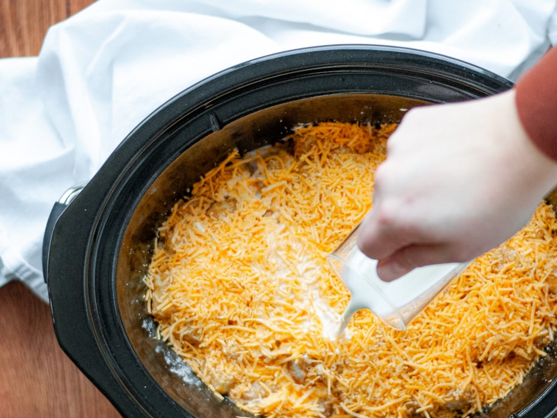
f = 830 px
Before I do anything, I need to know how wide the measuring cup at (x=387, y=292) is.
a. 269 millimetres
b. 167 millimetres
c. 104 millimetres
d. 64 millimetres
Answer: d
